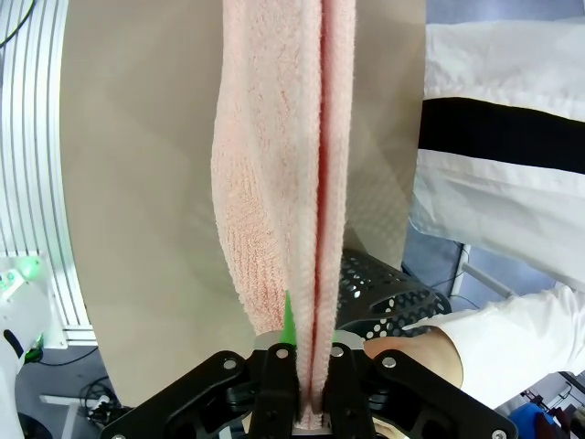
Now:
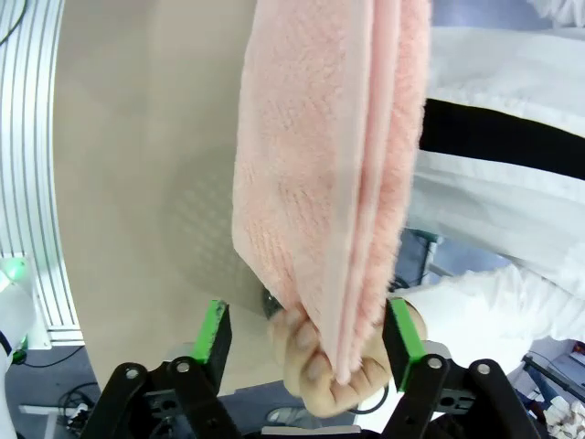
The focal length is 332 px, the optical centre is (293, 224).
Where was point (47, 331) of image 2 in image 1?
[64, 330]
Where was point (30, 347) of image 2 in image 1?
[46, 346]
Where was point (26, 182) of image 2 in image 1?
[39, 179]
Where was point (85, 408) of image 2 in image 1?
[106, 400]
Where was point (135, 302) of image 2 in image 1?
[151, 307]
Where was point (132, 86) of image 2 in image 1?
[144, 78]
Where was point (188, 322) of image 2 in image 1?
[207, 329]
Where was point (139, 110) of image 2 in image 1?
[152, 104]
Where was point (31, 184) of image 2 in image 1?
[45, 181]
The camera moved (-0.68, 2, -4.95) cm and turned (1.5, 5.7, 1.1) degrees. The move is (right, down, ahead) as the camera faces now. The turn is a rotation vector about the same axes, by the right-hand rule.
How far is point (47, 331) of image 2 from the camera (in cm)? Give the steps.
Same point in image 1: (64, 330)
Lens distortion: too large to triangulate
Depth by eye ≈ 59.8 cm
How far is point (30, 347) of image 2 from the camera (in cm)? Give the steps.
Same point in image 1: (46, 346)
Lens distortion: too large to triangulate
Depth by eye ≈ 57.2 cm
